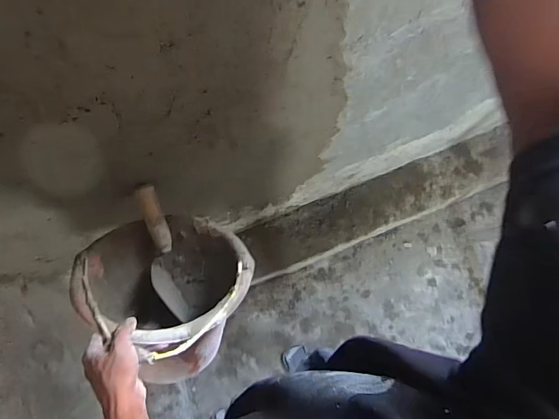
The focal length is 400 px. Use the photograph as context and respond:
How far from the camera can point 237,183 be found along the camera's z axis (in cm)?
98.5

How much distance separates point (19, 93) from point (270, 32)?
282 mm

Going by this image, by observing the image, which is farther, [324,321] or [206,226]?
[324,321]

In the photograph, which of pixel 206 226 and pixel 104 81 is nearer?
pixel 104 81

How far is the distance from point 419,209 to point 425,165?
0.159 m

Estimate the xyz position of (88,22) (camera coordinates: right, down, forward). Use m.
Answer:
(-0.177, -0.173, 0.372)

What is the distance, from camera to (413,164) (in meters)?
1.453

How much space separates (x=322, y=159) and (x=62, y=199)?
0.609m

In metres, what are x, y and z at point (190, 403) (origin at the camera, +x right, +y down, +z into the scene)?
(-0.294, 0.647, 1.336)

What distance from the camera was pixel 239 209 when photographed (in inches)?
46.11

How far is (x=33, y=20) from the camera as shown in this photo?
0.346 metres

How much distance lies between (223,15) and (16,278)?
0.800 metres

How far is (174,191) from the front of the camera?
0.888 meters

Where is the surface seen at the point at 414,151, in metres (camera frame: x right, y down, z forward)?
(0.473, -0.202, 1.412)

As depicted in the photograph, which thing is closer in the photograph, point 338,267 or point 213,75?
point 213,75

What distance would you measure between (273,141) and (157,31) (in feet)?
1.249

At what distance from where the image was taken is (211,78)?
52.4cm

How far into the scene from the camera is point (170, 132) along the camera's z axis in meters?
0.607

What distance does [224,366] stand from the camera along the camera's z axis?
4.608 feet

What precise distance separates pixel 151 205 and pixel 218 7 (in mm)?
406

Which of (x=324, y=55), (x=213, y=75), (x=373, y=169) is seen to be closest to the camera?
(x=213, y=75)

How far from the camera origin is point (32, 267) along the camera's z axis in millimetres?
952

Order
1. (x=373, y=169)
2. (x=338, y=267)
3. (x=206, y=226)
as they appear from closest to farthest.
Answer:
(x=206, y=226) < (x=373, y=169) < (x=338, y=267)
